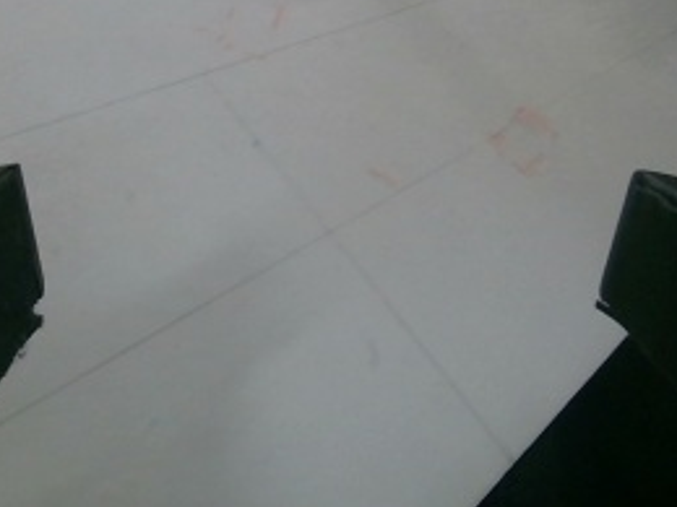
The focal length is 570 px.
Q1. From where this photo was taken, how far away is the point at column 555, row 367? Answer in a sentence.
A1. The point at column 555, row 367 appears at a camera distance of 23.6 centimetres.

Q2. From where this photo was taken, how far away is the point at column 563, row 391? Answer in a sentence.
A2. The point at column 563, row 391 appears at a camera distance of 23.2 centimetres.

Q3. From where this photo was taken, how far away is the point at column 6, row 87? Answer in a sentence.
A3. The point at column 6, row 87 appears at a camera distance of 20.5 centimetres.

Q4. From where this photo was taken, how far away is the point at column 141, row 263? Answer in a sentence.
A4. The point at column 141, row 263 appears at a camera distance of 19.2 centimetres.

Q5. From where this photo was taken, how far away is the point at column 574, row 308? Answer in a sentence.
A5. The point at column 574, row 308 appears at a camera distance of 25.6 centimetres.

